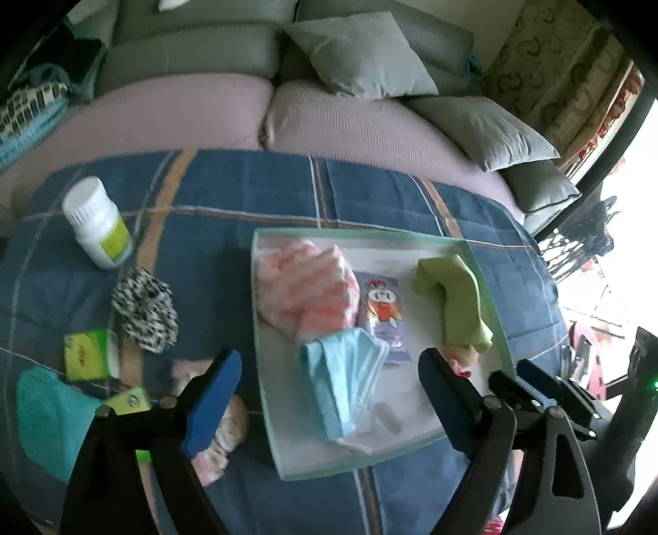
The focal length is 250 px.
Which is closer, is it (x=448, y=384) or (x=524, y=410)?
(x=448, y=384)

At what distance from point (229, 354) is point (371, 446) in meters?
0.18

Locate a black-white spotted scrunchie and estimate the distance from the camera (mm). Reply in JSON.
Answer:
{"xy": [144, 314], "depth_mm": 173}

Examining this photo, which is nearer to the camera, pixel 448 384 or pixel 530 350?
pixel 448 384

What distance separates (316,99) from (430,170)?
1.134ft

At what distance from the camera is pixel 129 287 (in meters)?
0.18

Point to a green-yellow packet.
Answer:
(84,355)

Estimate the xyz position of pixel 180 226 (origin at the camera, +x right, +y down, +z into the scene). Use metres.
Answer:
(-0.172, -0.066, 0.255)

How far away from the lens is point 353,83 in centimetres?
54.9

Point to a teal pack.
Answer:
[45, 416]

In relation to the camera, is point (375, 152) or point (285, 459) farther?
point (375, 152)

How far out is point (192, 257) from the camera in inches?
9.56

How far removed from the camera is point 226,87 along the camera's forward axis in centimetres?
50.7

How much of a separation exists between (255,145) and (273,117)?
141 mm

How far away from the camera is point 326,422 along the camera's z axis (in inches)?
6.92

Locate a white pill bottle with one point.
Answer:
(98,224)

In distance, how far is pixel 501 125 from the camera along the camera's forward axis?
1.669ft

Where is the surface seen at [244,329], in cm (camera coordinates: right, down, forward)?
(-7.7, 4.3, 22.4)

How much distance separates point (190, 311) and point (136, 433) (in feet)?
0.59

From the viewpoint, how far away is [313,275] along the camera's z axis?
0.21 metres

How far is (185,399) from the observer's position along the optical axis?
0.07 meters
